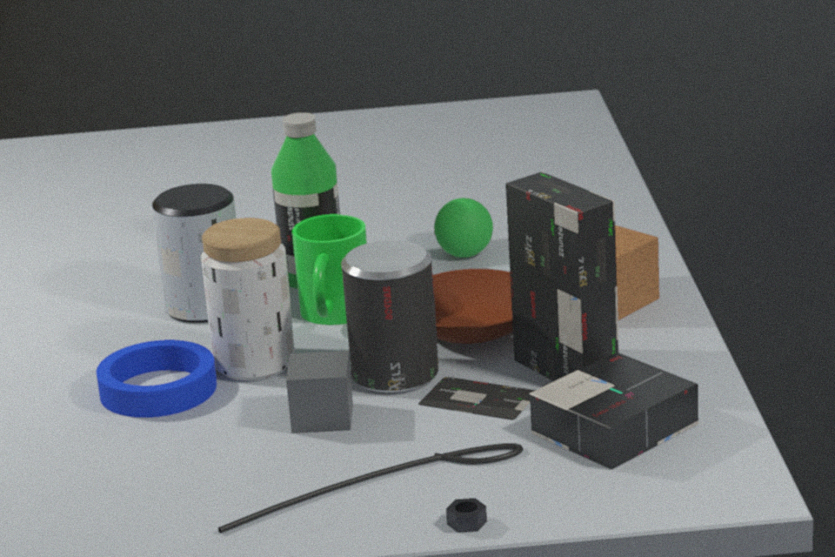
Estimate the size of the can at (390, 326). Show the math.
True span ≈ 12.6 cm
Edge pixels: (385, 241), (395, 393)
Span in pixels = sqrt((395 - 385)^2 + (393 - 241)^2) = 152 px
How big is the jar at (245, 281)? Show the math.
True span ≈ 13.6 cm
Edge pixels: (239, 219), (255, 380)
Span in pixels = sqrt((255 - 239)^2 + (380 - 219)^2) = 162 px
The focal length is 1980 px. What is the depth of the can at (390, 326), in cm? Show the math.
Distance = focal length * true span / span in pixels = 1980 * 12.6 / 152 = 164.1 cm
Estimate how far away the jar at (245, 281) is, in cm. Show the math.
Distance = focal length * true span / span in pixels = 1980 * 13.6 / 162 = 166.2 cm
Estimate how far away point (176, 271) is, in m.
1.77
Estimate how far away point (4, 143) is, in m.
2.29
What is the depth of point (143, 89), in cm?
468.1
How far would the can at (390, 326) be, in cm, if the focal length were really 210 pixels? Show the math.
Distance = focal length * true span / span in pixels = 210 * 12.6 / 152 = 17.4 cm
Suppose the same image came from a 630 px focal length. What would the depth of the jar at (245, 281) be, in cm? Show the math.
Distance = focal length * true span / span in pixels = 630 * 13.6 / 162 = 52.9 cm
